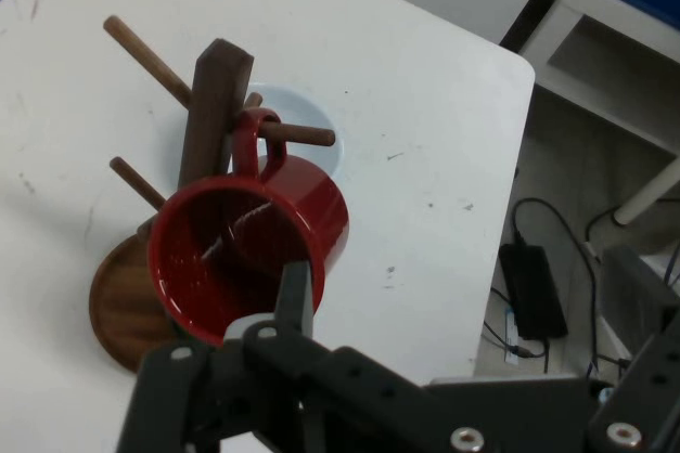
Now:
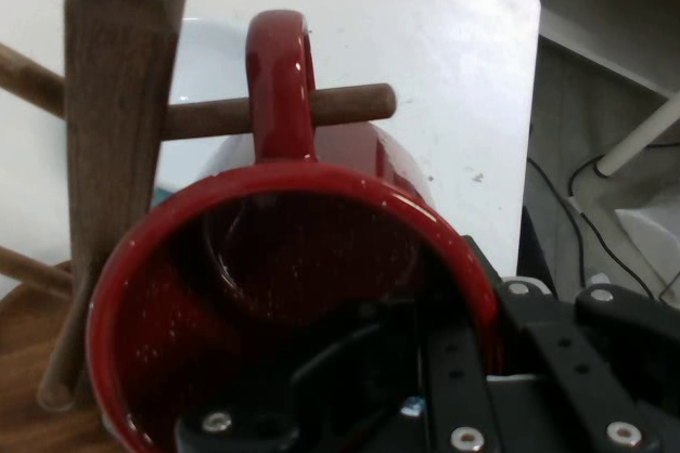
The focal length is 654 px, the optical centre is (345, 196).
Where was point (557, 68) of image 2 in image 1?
[582, 126]
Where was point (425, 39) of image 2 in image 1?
[436, 101]
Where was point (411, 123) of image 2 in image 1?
[420, 163]
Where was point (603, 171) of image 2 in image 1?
[619, 220]
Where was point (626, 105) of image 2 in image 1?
[646, 162]
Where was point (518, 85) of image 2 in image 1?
[509, 139]
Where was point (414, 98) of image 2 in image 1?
[423, 144]
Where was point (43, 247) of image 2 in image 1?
hidden
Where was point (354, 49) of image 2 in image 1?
[379, 107]
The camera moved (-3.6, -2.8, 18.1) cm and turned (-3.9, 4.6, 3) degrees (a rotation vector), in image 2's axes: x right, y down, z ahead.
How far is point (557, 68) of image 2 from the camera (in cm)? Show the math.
Match in image 1: (582, 126)
Lens distortion: small
With the camera's turn undone = (582, 126) rotated by (3.9, -4.6, -3) degrees = (521, 72)
Disparity in x = 521 - 557 = -36 px
Pixels from centre = 521 - 345 = 176 px
Depth = (focal length * move right - pixels from centre * move ahead) / disparity = (654 * (-3.6) - 176 * 18.1) / (-36) = (-2354.4 - 3185.6) / (-36) = -5540 / (-36) = 153.9 cm
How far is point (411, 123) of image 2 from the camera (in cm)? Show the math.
Match in image 1: (420, 163)
Lens distortion: small
With the camera's turn undone = (420, 163) rotated by (3.9, -4.6, -3) degrees = (364, 116)
Disparity in x = 364 - 411 = -47 px
Pixels from centre = 364 - 345 = 19 px
Depth = (focal length * move right - pixels from centre * move ahead) / disparity = (654 * (-3.6) - 19 * 18.1) / (-47) = (-2354.4 - 343.9) / (-47) = -2698.3 / (-47) = 57.4 cm
